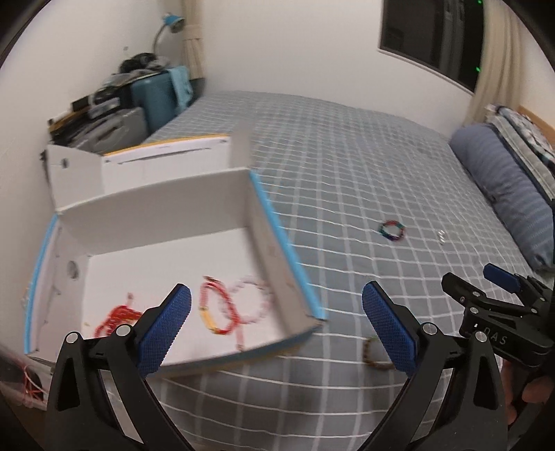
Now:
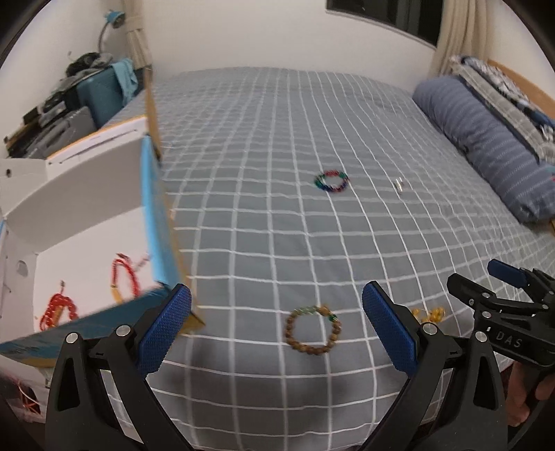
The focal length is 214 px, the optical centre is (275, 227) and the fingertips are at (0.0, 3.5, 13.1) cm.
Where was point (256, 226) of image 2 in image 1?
[339, 266]
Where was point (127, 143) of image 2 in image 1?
[234, 170]
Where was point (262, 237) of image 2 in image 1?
[345, 276]
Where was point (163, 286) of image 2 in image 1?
[320, 323]
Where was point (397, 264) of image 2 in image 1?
[439, 304]
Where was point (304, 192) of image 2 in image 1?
[373, 239]
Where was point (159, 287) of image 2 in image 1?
[316, 323]
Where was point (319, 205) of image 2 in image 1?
[384, 252]
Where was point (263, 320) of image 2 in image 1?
[348, 344]
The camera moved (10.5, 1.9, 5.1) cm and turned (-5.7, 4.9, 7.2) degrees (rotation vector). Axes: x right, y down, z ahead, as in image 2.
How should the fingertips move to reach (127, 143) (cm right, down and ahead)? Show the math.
Match in image 1: (234, 170)
Lens distortion: too large to triangulate
Depth by eye ≈ 22.0 cm
Right of the camera ≈ -20.0 cm
Down from the camera ≈ -11.4 cm
From the fingertips = (right, down, depth) − fingertips = (-20.0, -11.4, 22.0) − (0.0, 3.5, 13.1) = (-20.0, -14.9, 8.9) cm
Between the fingers? no
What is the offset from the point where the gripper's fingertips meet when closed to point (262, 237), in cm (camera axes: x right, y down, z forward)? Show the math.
Match in image 1: (345, 276)
Lens distortion: too large to triangulate
Depth by eye ≈ 27.9 cm
Right of the camera = (x − centre x) × depth / focal length = (262 − 275) × 27.9 / 214 = -1.7 cm
Down from the camera = (y − centre y) × depth / focal length = (237 − 227) × 27.9 / 214 = 1.3 cm
From the fingertips = (right, down, depth) − fingertips = (-1.7, 1.3, 27.9) − (0.0, 3.5, 13.1) = (-1.7, -2.2, 14.8) cm
Between the fingers? no
